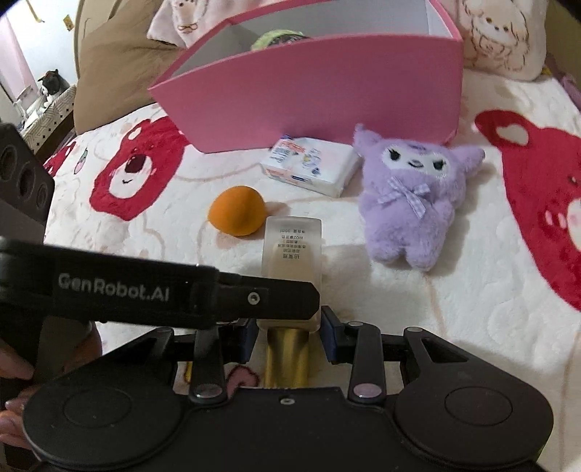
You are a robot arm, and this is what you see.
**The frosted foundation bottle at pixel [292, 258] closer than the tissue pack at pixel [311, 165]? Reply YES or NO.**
YES.

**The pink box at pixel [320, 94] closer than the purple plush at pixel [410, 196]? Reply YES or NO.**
NO.

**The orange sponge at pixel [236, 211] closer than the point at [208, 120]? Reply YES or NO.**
YES.

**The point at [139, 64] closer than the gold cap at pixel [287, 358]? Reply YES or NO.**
NO.

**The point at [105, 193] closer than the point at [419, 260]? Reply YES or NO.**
NO.

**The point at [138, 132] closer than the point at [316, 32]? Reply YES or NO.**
NO.

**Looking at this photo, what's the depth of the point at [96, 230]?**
300 mm.

